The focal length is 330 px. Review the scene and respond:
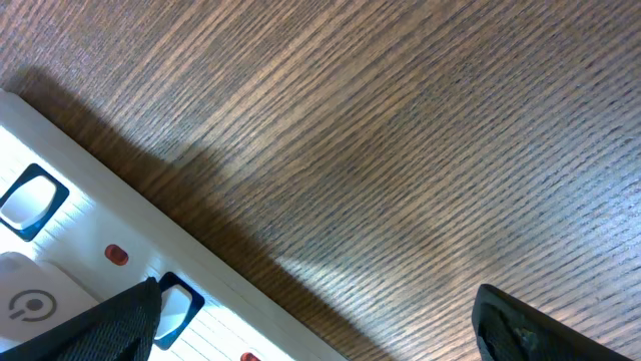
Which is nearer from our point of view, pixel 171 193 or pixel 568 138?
pixel 568 138

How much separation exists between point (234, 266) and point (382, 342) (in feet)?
0.198

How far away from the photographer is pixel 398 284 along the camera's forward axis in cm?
11.1

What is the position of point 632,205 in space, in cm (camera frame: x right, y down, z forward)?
(9.2, 0.7, 9.4)

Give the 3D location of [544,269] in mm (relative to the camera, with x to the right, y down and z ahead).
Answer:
(72, 28, 102)

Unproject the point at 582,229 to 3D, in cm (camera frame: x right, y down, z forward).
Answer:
(8.0, 1.5, 9.7)

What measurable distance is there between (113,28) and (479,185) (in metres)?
0.129

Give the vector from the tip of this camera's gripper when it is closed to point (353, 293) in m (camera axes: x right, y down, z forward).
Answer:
(0.013, 0.005, 0.020)

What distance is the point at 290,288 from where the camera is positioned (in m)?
0.118

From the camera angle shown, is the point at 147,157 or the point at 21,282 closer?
the point at 21,282

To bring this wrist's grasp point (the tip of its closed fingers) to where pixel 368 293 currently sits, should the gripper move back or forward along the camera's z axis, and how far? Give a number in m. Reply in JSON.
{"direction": "forward", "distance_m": 0.019}

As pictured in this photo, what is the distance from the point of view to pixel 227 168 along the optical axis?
11.2 centimetres

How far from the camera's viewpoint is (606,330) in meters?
0.103

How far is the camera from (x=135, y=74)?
11.0cm

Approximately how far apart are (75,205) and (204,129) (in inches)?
1.79

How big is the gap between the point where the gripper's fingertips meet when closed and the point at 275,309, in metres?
0.027

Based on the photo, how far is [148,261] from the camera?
100 millimetres

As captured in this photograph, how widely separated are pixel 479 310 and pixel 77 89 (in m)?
0.151

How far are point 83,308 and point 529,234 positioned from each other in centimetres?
13.7

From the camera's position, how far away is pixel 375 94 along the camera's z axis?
0.099m

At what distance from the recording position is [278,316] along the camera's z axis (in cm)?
11.3

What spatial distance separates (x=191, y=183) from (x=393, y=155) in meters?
0.070

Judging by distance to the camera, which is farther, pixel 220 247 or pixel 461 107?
pixel 220 247

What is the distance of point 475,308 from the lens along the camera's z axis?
95 millimetres

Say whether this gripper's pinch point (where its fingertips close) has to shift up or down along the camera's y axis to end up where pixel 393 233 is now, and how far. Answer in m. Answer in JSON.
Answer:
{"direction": "up", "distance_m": 0.017}
